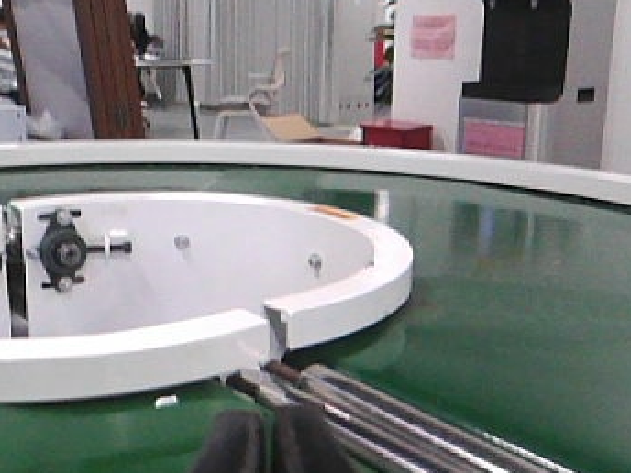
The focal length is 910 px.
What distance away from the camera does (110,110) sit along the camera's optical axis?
6.822 feet

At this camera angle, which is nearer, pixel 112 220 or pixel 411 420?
pixel 411 420

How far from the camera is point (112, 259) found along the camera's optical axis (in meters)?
1.157

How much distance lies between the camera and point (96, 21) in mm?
2018

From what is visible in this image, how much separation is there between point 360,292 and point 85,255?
491 mm

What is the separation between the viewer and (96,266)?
1152 millimetres

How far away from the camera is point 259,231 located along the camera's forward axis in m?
1.139

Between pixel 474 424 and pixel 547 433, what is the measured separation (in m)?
0.048

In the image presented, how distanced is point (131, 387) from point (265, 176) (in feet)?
3.192

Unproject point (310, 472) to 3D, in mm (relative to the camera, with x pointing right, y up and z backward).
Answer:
(0, -26, -98)

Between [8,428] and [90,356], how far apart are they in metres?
0.072

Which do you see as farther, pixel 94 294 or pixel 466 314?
pixel 94 294

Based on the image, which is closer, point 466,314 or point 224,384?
point 224,384

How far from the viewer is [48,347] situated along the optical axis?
2.084 feet

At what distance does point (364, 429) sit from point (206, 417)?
10.8 centimetres

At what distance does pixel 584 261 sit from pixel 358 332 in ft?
1.220

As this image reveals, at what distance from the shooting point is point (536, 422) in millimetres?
631

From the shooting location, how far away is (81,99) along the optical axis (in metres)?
2.116

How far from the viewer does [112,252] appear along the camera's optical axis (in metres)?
1.155

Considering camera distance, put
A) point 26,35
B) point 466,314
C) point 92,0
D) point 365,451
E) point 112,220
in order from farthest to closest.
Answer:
point 26,35 → point 92,0 → point 112,220 → point 466,314 → point 365,451

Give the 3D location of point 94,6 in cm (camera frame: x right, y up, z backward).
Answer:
(-49.2, 51.5, -200.9)

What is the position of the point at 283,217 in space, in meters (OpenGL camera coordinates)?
(-0.039, 0.024, -1.126)

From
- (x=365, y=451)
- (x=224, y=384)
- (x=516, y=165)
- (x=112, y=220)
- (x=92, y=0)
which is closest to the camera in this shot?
(x=365, y=451)
